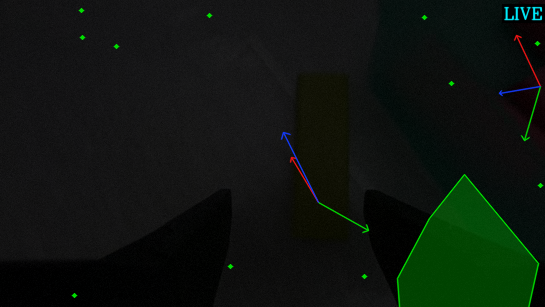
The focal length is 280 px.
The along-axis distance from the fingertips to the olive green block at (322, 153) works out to 2 centimetres.
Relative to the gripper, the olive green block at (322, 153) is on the right.
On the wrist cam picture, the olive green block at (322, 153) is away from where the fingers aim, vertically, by 1 centimetre up.
